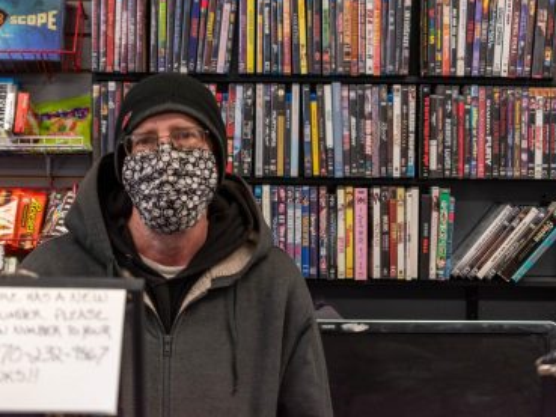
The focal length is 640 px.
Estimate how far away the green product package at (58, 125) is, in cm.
241.4
